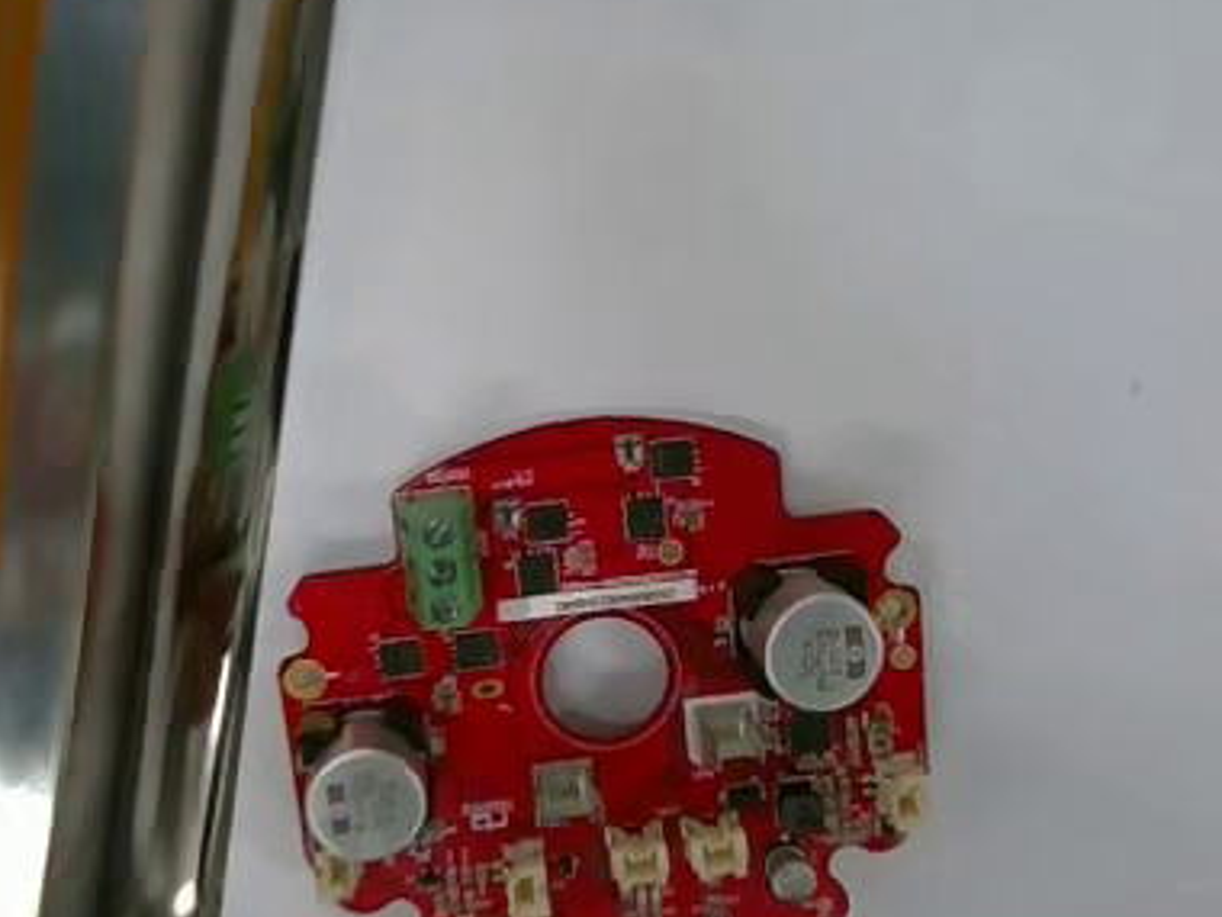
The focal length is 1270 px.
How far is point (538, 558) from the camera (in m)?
0.175
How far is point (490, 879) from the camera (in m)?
0.182
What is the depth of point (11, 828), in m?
0.157
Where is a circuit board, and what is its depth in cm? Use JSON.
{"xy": [599, 725], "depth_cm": 18.5}
